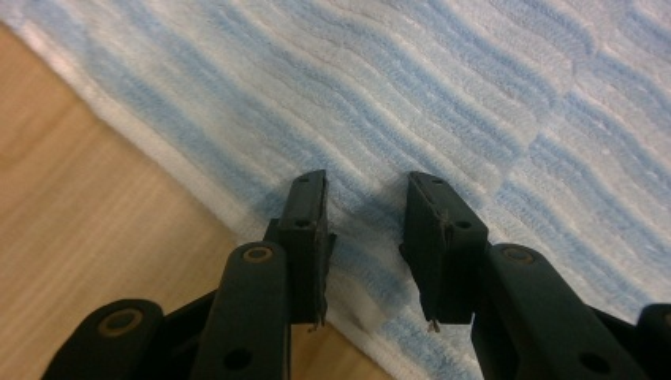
i need the depth for the point at column 298, row 276
(Unit: cm) Use a full sentence.
Answer:
Relative to the camera, the point at column 298, row 276 sits at a depth of 8 cm.
i need the depth for the towel @ column 443, row 95
(Unit: cm) Use a full sentence.
Answer:
The camera is separated from the towel @ column 443, row 95 by 12 cm.
Give the 3D distance separating the towel @ column 443, row 95 and the point at column 358, row 114. (Unit: cm) Use a full sentence.
Answer:
The actual distance between the towel @ column 443, row 95 and the point at column 358, row 114 is close to 3 cm.
Compute the depth of the point at column 358, row 114 in camera coordinates. (Unit: cm) Use a full sentence.
Answer:
The range from the camera to the point at column 358, row 114 is 12 cm.
please estimate depth for the point at column 187, row 285
(Unit: cm) Use a full sentence.
Answer:
The image puts the point at column 187, row 285 at a depth of 12 cm.
